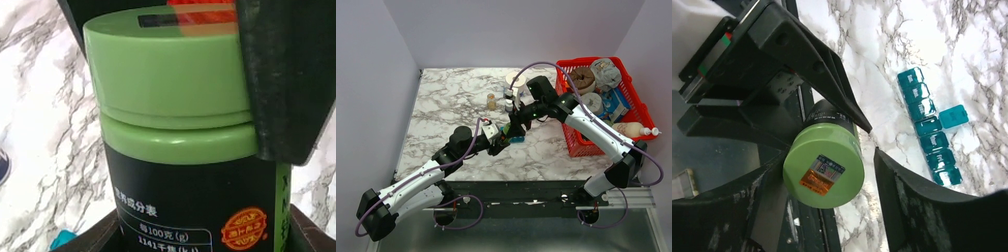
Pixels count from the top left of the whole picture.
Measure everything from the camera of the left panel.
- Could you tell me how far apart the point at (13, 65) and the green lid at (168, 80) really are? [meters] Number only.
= 0.464
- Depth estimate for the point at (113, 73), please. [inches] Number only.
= 3.4
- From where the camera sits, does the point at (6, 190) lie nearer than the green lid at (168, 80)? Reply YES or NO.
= NO
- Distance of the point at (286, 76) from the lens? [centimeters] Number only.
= 7.1
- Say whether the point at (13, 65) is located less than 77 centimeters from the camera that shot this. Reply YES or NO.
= YES
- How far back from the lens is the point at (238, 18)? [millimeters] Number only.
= 72
